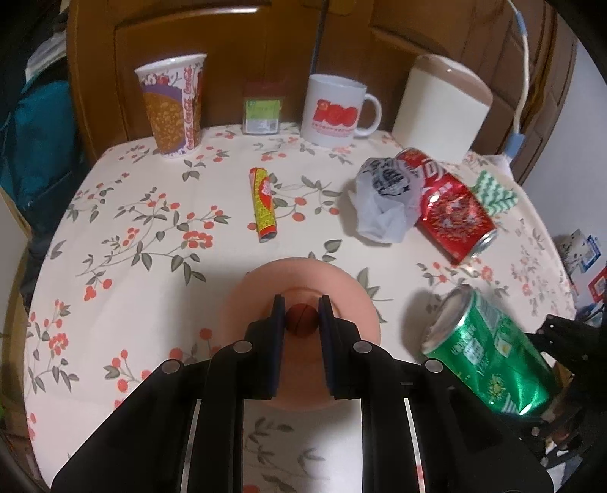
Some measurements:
**Question:** Of pixel <123, 258> and pixel <308, 410>, which is a longer way from the camera?
**Answer:** pixel <123, 258>

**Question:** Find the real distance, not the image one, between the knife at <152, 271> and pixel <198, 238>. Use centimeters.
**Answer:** The camera can't see the knife from here.

**Question:** Give a pixel on the red can, and its distance along the optical axis in centimeters.
**Answer:** <452, 209>, 20.0cm

